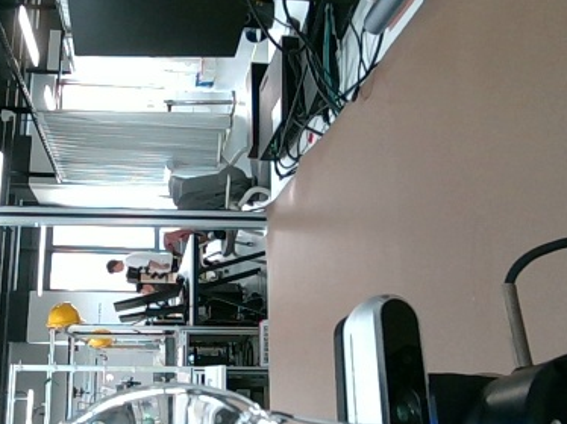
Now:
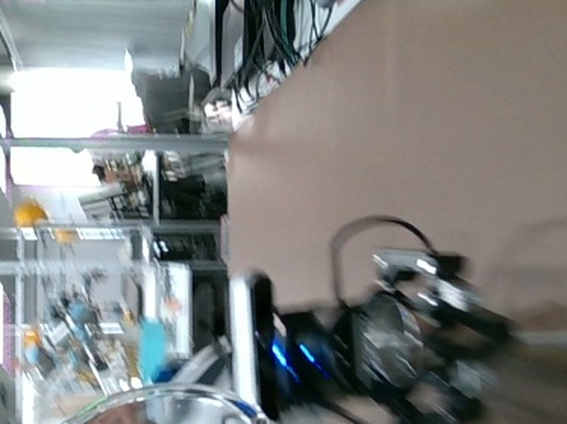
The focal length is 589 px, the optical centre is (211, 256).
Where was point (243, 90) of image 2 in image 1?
[283, 156]
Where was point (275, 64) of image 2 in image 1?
[318, 117]
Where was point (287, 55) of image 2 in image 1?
[331, 101]
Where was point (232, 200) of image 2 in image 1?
[273, 282]
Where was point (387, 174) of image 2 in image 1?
[471, 186]
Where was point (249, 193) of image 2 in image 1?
[292, 265]
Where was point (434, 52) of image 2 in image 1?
[529, 14]
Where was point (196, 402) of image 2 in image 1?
moved
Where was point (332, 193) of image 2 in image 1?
[396, 233]
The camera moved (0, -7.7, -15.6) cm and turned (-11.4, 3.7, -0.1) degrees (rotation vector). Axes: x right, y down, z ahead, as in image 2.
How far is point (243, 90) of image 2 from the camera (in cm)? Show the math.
In image 1: (283, 156)
Lens distortion: small
Without the rotation = (283, 156) rotated by (11.4, -3.7, 0.1) degrees = (248, 31)
Disparity in y = 31 - 90 = -59 px
Pixels from centre = 31 - 256 = -225 px
Depth = (focal length * move down - pixels from centre * move ahead) / disparity = (589 * (-7.7) - (-225) * (-15.6)) / (-59) = (-4535.3 - 3510) / (-59) = -8045.3 / (-59) = 136.4 cm
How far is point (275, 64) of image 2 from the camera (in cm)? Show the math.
In image 1: (318, 117)
Lens distortion: small
Without the rotation = (318, 117) rotated by (11.4, -3.7, 0.1) degrees = (285, -12)
Disparity in y = -12 - 64 = -76 px
Pixels from centre = -12 - 256 = -268 px
Depth = (focal length * move down - pixels from centre * move ahead) / disparity = (589 * (-7.7) - (-268) * (-15.6)) / (-76) = (-4535.3 - 4180.8) / (-76) = -8716.1 / (-76) = 114.7 cm
